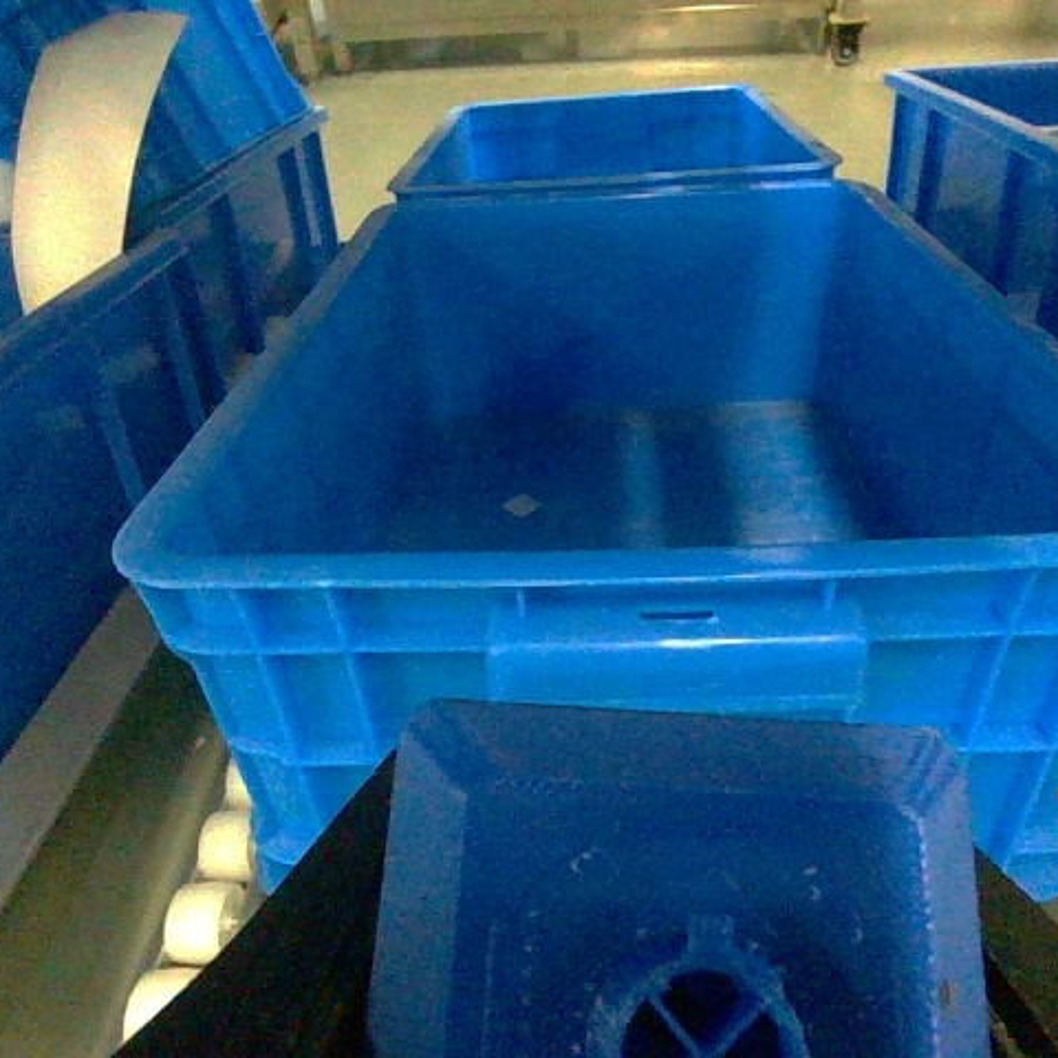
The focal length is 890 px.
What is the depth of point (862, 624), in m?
0.24
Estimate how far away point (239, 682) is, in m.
0.27
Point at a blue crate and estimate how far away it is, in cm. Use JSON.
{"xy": [684, 137], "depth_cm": 93.6}
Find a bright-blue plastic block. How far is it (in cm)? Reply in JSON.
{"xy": [616, 882], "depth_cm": 6.1}
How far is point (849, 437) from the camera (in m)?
0.58
